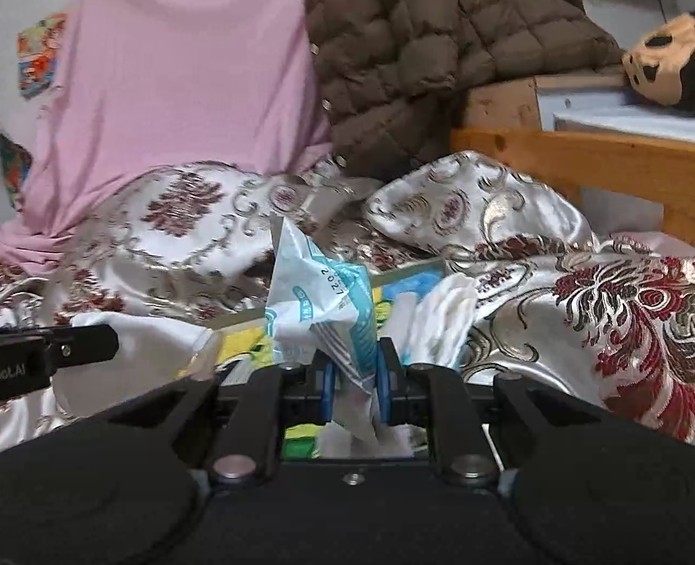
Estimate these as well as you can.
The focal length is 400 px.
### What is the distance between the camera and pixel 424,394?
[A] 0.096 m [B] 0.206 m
A

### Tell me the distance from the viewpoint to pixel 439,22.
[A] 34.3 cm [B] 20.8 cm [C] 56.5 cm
C

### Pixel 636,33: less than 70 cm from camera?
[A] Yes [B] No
B

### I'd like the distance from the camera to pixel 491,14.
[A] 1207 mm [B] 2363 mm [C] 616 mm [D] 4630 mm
C

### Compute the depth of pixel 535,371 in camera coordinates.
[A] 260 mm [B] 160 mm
A

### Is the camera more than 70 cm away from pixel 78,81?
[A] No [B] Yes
B

